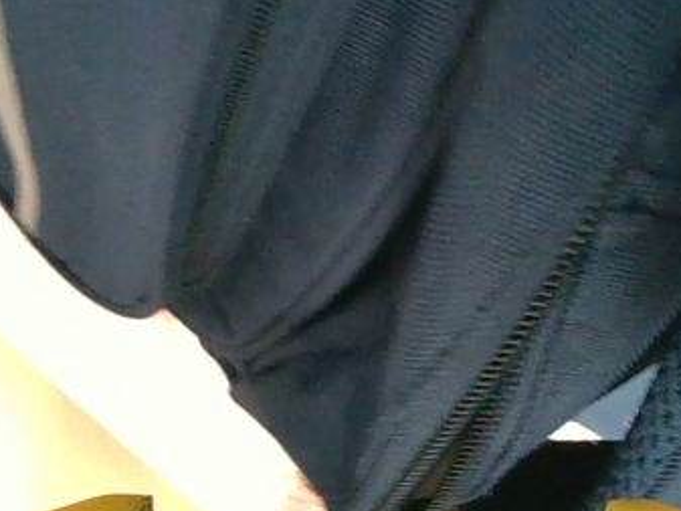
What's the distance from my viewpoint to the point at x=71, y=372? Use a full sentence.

The point at x=71, y=372 lies at roughly 702 millimeters from the camera.

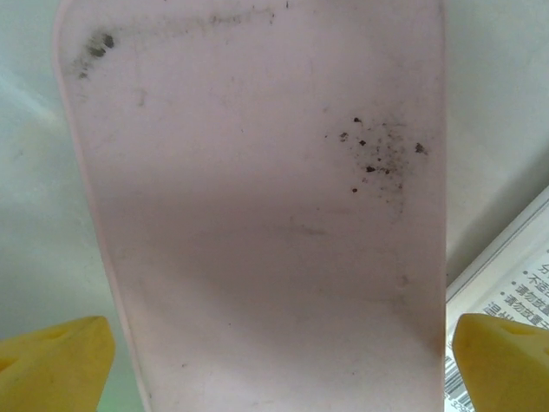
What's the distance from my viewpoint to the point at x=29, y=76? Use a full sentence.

The point at x=29, y=76 lies at roughly 100 millimeters from the camera.

